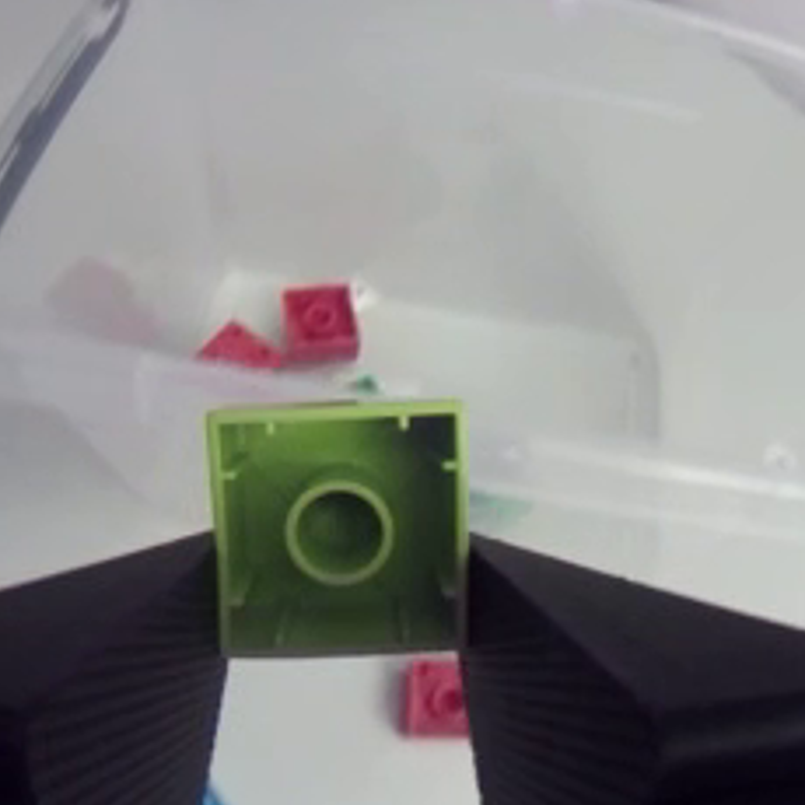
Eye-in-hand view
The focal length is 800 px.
Q1. A horizontal line sweeps down the photo from the top edge. Which of the red duplo brick at (320, 306) or the lime-green duplo brick at (341, 540) does it touch first?
A. the red duplo brick
B. the lime-green duplo brick
A1. A

Q2. If the camera's far clipping plane were pulled steadily inward, which of the lime-green duplo brick at (341, 540) or the red duplo brick at (320, 306) would get clipped first?
A. the lime-green duplo brick
B. the red duplo brick
A2. B

Q3. A scan reads the image's pixels row by row starting from the bottom. Which does it reach first, the red duplo brick at (320, 306) or the lime-green duplo brick at (341, 540)?
A. the lime-green duplo brick
B. the red duplo brick
A3. A

Q4. Should the photographer's focus distance for the lime-green duplo brick at (341, 540) be set farther or nearer compared with that for the red duplo brick at (320, 306)?
A. farther
B. nearer
A4. B

